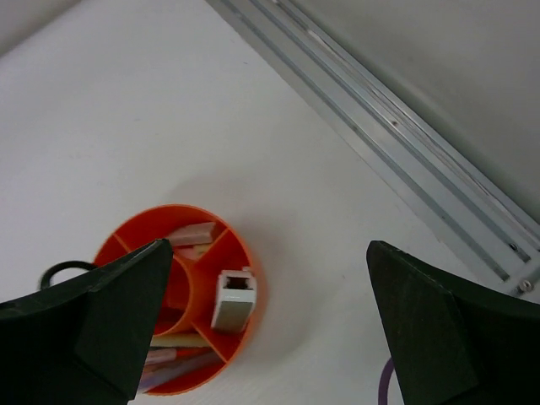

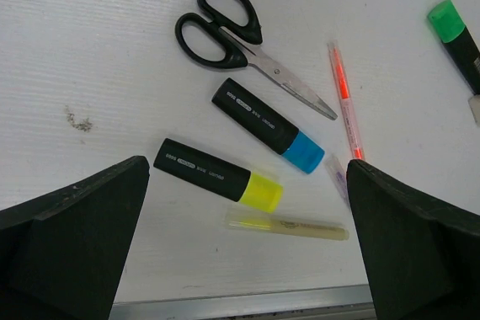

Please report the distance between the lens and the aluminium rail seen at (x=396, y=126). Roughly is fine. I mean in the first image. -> It's roughly 403 mm from the lens.
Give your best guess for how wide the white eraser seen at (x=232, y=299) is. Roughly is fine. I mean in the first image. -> I'd put it at 29 mm.
